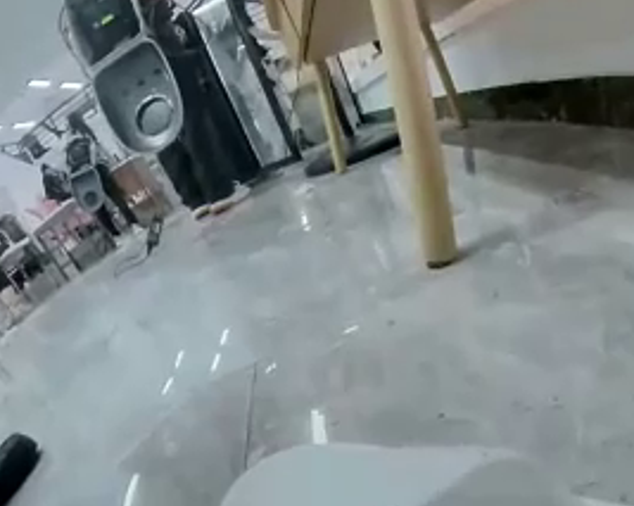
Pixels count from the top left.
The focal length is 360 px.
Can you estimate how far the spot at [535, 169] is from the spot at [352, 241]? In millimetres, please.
About 298 mm apart.

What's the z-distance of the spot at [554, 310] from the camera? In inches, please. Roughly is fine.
Its depth is about 8 in.

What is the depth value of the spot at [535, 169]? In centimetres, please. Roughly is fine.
It's roughly 49 cm from the lens.

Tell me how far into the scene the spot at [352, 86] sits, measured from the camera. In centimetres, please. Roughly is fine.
Estimated at 294 cm.

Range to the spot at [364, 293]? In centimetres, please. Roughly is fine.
That's 36 cm.

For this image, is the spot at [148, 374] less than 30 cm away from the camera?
Nope.

